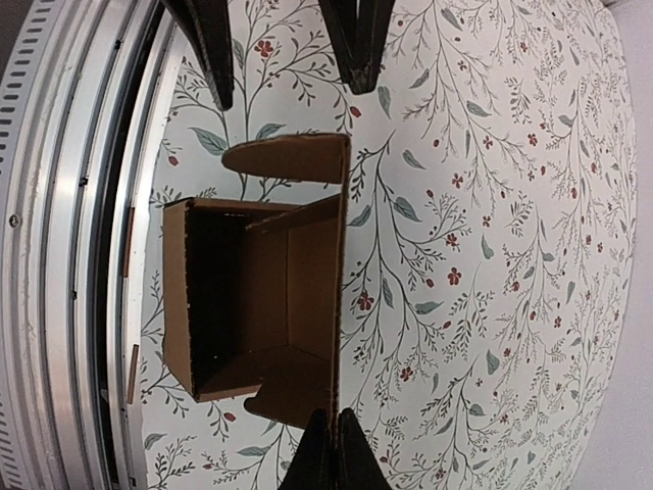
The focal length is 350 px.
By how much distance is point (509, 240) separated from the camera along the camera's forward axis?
0.345 m

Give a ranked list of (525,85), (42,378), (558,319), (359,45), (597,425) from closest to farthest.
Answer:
(359,45), (42,378), (525,85), (558,319), (597,425)

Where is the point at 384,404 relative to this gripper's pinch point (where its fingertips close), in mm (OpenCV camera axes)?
(53, 103, 216)

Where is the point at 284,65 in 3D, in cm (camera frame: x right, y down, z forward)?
(-3.7, -14.9, 26.6)

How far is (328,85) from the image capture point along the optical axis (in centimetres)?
27.8

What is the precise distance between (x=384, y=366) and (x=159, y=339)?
7.81 inches

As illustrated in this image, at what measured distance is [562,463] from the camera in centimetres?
42.9

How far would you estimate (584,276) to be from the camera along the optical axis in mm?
396

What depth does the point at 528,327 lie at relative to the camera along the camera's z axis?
36.3 cm

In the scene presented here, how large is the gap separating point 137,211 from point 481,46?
0.388 m

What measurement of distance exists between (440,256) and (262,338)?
18.1 centimetres

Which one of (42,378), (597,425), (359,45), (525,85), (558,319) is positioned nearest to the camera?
(359,45)

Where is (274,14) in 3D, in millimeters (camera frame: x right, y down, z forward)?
(-47, -202, 261)

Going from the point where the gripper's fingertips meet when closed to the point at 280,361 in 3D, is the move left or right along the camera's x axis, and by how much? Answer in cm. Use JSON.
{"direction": "left", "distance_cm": 3.1}

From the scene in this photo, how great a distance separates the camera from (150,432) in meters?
0.246

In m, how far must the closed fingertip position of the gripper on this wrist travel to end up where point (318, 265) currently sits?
0.126

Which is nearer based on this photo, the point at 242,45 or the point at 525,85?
the point at 242,45

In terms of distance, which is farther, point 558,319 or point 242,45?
point 558,319

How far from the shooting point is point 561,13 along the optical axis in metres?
0.379

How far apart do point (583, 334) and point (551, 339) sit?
0.087 metres

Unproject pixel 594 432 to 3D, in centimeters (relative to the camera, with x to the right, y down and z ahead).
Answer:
(49.5, 35.2, 44.8)

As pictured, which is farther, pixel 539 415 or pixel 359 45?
pixel 539 415

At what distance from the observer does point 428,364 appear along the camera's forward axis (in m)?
0.321

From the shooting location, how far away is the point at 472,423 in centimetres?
34.7

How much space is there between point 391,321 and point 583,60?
502 millimetres

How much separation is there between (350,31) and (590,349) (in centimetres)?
55.4

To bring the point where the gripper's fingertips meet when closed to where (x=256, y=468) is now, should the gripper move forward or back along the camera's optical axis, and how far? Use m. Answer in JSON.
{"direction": "back", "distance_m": 0.031}
